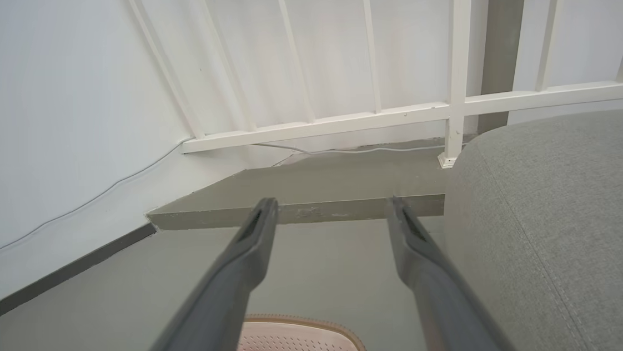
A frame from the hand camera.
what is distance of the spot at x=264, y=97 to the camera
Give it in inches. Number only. 39.3
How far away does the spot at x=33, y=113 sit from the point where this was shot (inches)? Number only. 26.7
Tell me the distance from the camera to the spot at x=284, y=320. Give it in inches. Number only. 16.6
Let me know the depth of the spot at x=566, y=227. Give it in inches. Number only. 8.6
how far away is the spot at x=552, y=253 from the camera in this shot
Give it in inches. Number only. 8.3
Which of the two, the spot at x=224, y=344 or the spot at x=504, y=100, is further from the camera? spot at x=504, y=100
